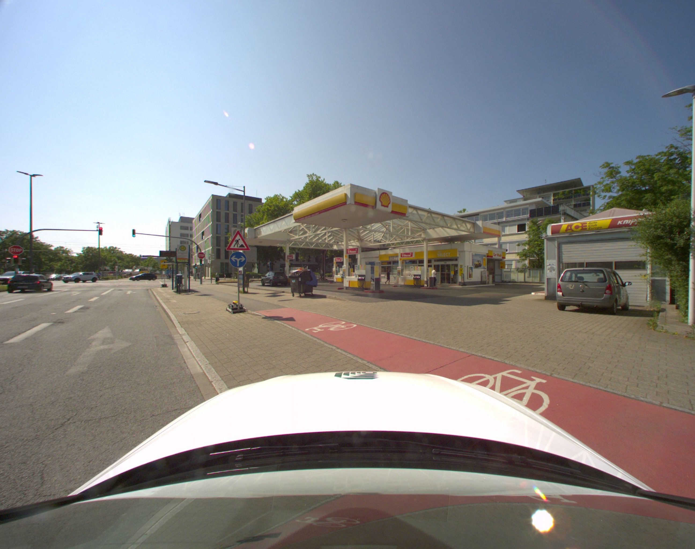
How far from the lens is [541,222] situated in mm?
36540

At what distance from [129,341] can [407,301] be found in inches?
383

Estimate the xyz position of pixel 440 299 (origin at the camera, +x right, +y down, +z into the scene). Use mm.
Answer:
(4596, 1340, 13494)

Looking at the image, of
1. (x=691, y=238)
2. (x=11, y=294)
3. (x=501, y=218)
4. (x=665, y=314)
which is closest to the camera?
(x=691, y=238)

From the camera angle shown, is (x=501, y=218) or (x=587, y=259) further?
(x=501, y=218)

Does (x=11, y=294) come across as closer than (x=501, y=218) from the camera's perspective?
Yes

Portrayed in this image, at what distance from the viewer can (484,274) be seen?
28558 mm

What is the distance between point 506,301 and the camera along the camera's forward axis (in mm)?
12653

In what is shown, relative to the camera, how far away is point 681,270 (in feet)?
20.7

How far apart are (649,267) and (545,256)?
6.51 metres

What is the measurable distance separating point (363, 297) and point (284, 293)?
18.7 feet

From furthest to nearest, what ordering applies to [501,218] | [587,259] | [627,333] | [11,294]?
[501,218] → [11,294] → [587,259] → [627,333]

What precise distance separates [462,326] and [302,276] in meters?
9.52

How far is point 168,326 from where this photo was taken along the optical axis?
7780 mm

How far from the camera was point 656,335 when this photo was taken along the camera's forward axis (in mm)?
5404

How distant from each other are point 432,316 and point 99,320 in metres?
10.8

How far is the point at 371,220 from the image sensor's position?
1795 cm

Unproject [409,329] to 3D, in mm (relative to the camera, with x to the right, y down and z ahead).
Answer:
(1431, 1386, 6477)

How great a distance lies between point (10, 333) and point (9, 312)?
6.31 meters

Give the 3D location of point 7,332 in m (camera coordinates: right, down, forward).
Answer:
(-9.08, 1.54, 6.85)

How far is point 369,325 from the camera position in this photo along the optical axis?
22.6 ft

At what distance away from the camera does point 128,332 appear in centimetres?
687

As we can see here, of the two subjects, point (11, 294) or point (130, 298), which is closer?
point (130, 298)
